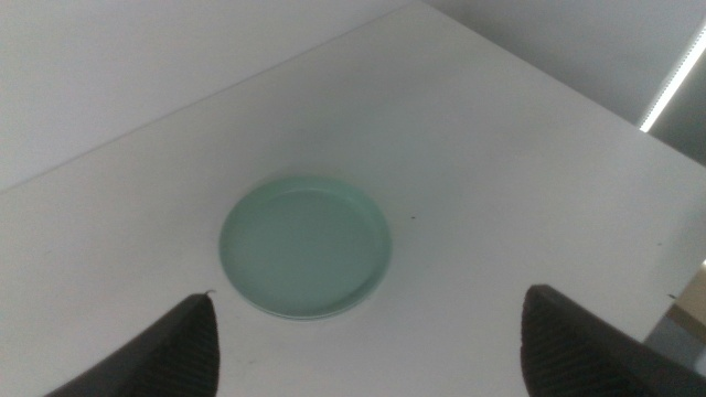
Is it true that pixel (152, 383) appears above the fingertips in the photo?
No.
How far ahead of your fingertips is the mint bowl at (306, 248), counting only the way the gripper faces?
Close to 0.394 m.
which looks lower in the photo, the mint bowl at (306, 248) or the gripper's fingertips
In the photo, the gripper's fingertips appear lower than the mint bowl at (306, 248).
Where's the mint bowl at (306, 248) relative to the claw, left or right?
It's left for the mint bowl at (306, 248).
